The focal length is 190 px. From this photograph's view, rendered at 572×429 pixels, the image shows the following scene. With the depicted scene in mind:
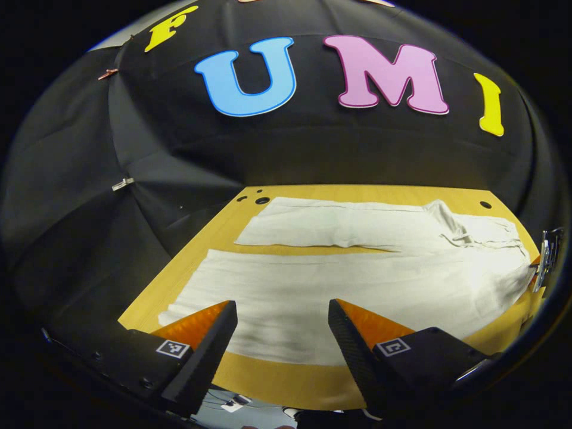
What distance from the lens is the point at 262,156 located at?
2.178 feet

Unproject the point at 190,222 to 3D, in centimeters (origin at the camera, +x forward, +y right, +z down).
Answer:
(83.4, -45.8, 4.2)

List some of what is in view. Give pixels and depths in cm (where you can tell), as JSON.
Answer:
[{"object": "black cloth wall", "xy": [317, 155], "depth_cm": 61.1}, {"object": "wooden table", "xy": [282, 382]}]

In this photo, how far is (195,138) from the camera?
62.5 cm

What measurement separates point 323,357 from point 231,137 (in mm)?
726

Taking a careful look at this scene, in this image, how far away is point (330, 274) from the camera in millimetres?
339

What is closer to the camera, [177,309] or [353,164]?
[177,309]

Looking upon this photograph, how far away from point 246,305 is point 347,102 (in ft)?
2.016

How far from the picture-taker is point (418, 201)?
0.525 meters

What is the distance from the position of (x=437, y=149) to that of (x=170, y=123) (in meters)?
0.985

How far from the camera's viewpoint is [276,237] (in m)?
0.472

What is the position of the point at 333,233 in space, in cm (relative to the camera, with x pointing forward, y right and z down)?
(44.9, 11.6, 5.3)

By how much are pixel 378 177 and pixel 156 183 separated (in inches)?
35.80

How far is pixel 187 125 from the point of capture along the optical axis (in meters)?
0.581

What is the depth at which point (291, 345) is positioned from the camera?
0.216 meters

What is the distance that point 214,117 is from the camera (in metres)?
0.549

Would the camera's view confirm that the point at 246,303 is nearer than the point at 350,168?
Yes

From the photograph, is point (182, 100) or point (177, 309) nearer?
point (177, 309)
